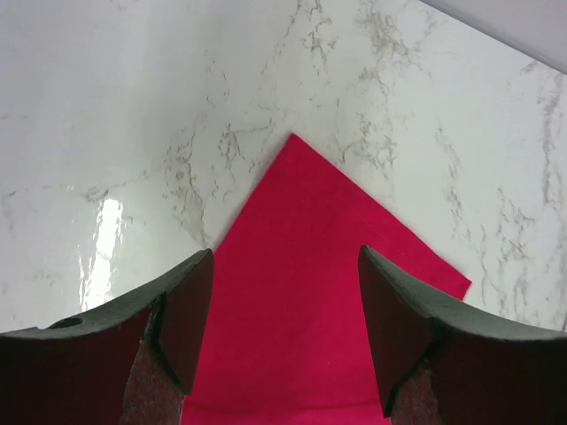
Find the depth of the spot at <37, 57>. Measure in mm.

161 mm

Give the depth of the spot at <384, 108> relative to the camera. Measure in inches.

9 in

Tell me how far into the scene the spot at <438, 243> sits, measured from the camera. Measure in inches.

10 in

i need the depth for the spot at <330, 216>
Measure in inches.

9 in

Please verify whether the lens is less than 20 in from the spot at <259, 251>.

Yes

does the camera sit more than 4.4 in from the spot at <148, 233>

Yes

